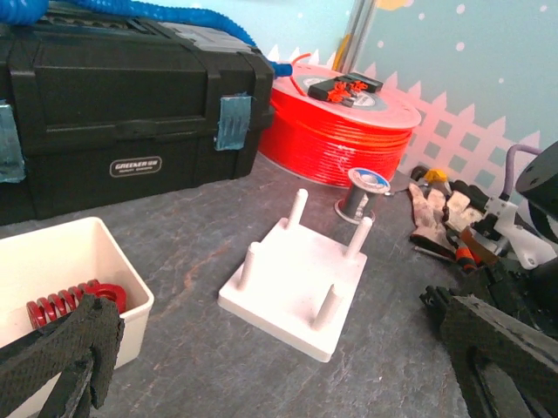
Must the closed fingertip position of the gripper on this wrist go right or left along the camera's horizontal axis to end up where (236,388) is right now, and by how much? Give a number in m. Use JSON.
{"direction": "left", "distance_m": 0.039}

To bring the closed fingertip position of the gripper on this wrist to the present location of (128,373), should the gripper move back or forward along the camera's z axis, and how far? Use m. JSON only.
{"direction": "forward", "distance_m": 0.167}

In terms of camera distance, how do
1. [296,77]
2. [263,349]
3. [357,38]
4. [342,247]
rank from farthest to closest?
[357,38], [296,77], [342,247], [263,349]

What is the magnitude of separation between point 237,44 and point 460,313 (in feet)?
1.537

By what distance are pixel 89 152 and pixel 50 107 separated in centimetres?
5.9

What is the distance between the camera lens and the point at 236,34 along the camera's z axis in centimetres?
56.0

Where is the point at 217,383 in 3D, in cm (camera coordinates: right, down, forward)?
(-5.4, 13.8, 27.2)

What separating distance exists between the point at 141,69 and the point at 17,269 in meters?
0.214

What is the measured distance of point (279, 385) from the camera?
28.3cm

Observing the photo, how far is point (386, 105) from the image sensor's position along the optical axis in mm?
651

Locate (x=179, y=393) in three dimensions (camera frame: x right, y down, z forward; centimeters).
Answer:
(-8.1, 13.9, 26.0)

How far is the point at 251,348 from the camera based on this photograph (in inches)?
11.99

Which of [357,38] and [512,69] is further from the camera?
[357,38]

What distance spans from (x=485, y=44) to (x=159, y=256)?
68.3 centimetres

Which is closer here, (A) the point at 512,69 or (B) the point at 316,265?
(B) the point at 316,265

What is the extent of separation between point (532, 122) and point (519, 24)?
0.172 meters

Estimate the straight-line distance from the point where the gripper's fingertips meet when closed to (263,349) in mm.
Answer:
230

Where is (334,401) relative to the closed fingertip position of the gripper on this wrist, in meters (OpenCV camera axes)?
(0.041, 0.124, 0.186)

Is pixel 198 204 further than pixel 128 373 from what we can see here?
Yes

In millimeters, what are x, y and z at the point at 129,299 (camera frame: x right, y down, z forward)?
(-121, 68, 265)

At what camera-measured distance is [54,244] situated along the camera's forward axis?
274mm

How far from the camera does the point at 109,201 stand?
0.415m

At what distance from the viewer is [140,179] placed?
0.421 m

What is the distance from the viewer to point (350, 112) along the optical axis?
54.5 cm

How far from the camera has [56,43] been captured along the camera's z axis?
0.994 feet

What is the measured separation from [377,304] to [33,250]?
334 mm

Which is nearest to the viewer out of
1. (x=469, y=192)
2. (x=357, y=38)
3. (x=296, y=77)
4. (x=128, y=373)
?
(x=128, y=373)
